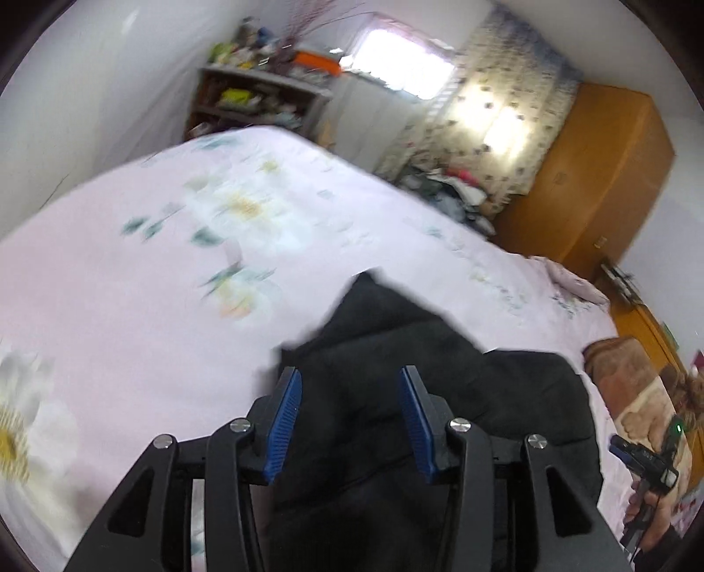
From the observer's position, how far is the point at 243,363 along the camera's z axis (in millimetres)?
203

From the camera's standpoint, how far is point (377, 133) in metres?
1.52

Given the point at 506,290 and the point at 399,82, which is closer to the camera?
the point at 506,290

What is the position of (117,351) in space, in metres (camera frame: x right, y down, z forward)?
(-0.165, 0.035, 0.140)

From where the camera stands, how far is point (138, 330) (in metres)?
0.16

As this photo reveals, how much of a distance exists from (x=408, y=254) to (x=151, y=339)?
46.2 cm

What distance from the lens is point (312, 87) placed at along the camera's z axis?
998 mm

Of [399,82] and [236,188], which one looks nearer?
[236,188]

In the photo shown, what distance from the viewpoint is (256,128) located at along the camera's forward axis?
0.65 meters

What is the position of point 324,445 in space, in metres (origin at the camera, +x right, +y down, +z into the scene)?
(-0.014, 0.084, 0.143)

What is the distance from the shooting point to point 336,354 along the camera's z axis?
17.9 centimetres

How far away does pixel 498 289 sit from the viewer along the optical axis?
67.9 cm

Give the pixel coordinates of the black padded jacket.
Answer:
[484, 389]

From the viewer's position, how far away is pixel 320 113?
132.3 cm

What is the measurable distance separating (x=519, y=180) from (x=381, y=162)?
0.99m

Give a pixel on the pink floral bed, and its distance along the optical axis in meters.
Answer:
(132, 317), 0.163 meters

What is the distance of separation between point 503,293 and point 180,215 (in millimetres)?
764

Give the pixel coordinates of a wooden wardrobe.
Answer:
(594,176)

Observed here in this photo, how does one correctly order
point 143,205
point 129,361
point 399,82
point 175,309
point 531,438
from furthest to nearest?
1. point 399,82
2. point 143,205
3. point 175,309
4. point 129,361
5. point 531,438

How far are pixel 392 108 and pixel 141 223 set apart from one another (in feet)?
5.69
